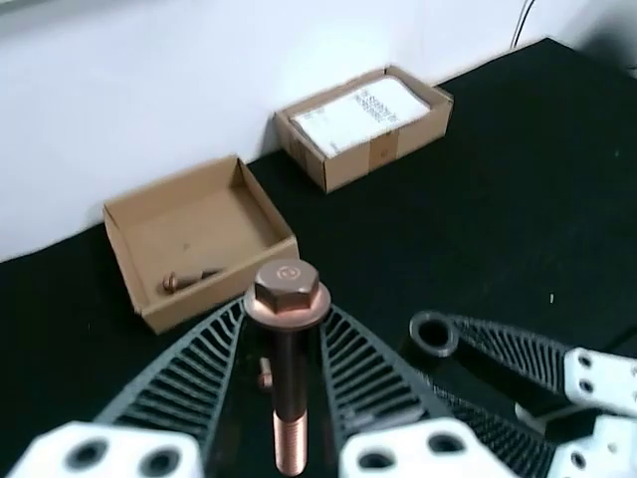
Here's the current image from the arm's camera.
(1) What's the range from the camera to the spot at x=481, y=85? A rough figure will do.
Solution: about 65 centimetres
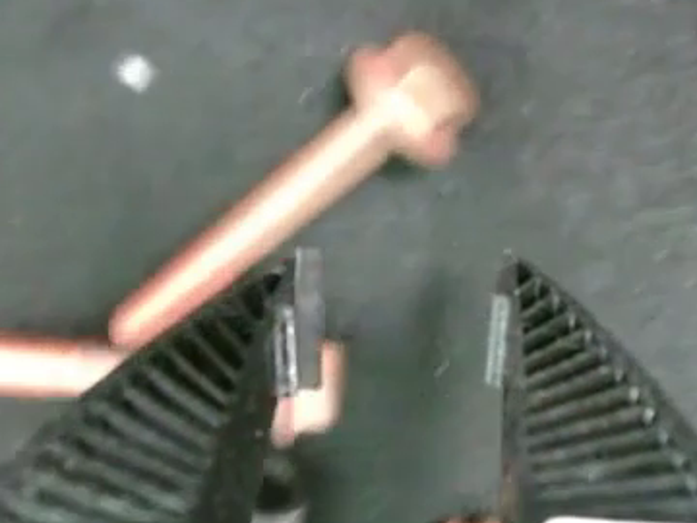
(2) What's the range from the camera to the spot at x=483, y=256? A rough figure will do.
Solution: about 15 centimetres
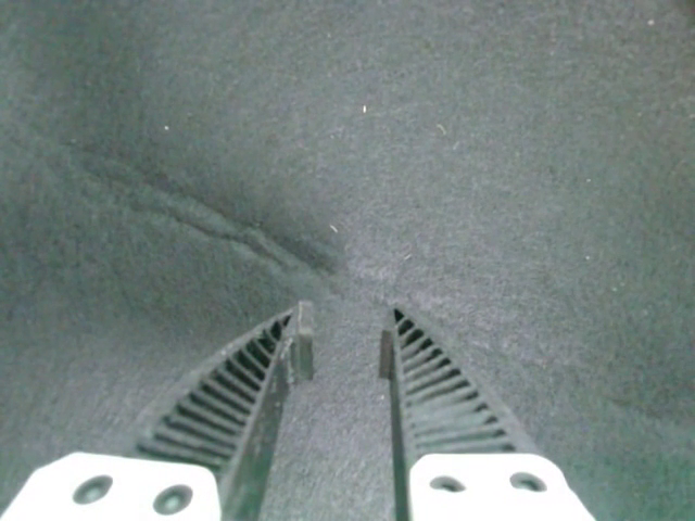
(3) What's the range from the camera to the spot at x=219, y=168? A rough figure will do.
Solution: about 17 centimetres
